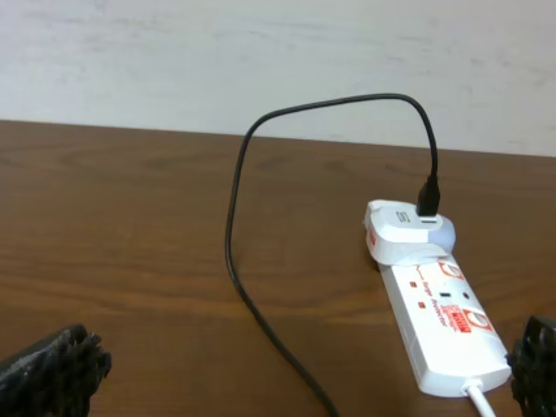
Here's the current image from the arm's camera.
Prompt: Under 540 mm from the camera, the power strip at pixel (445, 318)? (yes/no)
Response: Yes.

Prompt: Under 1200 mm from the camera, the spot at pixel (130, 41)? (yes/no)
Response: Yes.

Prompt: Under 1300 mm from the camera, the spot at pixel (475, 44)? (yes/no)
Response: Yes.

